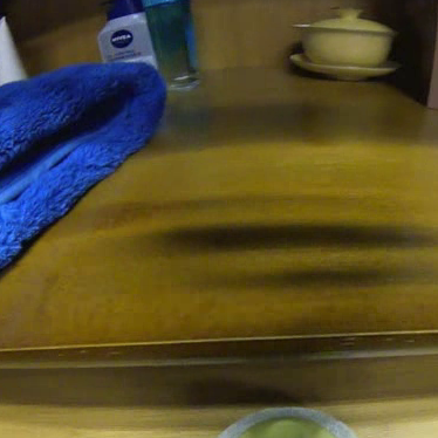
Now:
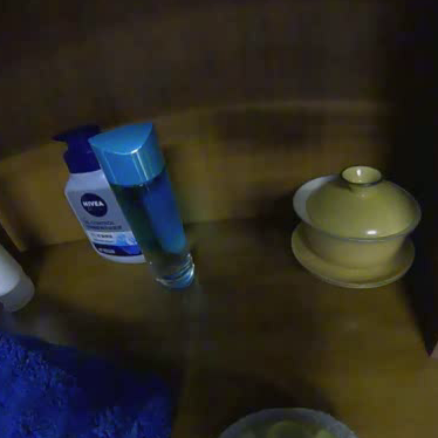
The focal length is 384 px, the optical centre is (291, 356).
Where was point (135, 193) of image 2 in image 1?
[165, 11]
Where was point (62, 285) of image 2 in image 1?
hidden
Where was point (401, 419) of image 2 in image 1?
[407, 134]
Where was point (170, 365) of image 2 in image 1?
[169, 121]
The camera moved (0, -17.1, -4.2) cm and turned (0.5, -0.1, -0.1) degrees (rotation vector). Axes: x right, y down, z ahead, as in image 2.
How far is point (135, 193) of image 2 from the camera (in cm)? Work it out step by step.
Match in image 1: (165, 11)
Lens distortion: too large to triangulate
Estimated depth ≈ 18.5 cm
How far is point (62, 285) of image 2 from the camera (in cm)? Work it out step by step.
Match in image 1: hidden, so can't triangulate
Estimated depth ≈ 27.2 cm
